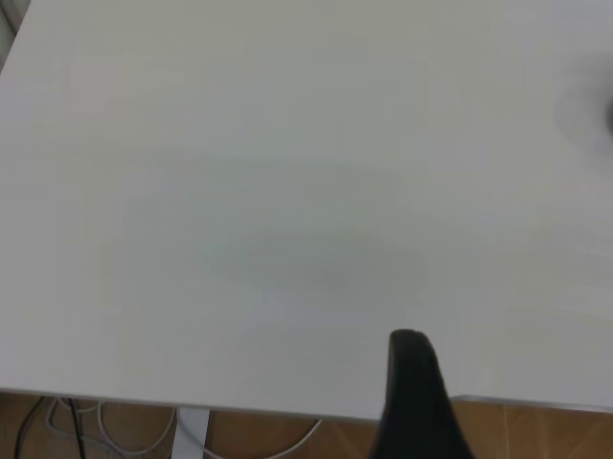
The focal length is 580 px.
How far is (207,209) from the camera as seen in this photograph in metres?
0.527

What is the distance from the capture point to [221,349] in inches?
18.66

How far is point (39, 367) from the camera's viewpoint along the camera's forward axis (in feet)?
1.517

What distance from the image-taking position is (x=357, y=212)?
1.745ft

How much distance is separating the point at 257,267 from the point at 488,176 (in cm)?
23.4

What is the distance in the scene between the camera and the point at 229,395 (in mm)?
459

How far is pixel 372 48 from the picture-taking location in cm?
61.6

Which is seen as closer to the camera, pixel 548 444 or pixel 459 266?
pixel 459 266

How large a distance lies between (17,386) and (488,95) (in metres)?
0.499

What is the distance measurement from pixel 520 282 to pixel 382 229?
126mm

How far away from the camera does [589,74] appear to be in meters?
0.612

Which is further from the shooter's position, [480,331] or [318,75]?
[318,75]

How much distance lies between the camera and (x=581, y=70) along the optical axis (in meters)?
0.613

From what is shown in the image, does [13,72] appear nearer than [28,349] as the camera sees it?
No

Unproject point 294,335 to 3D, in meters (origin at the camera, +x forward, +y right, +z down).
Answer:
(0.481, -0.015, 0.081)

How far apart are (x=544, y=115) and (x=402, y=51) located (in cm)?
15.7

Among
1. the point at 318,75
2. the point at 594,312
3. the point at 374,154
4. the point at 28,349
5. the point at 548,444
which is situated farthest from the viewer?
the point at 548,444

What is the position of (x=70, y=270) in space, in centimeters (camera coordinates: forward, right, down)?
(49.8, -20.4, 2.8)

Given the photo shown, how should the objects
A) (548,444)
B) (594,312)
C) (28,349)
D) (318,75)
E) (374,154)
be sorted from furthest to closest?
(548,444) > (318,75) > (374,154) > (594,312) > (28,349)

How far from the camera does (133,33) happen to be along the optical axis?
61.1 centimetres

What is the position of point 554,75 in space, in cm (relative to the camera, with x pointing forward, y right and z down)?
(60.9, 24.8, -16.7)

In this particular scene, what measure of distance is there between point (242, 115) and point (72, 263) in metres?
0.209

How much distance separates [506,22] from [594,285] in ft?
0.997
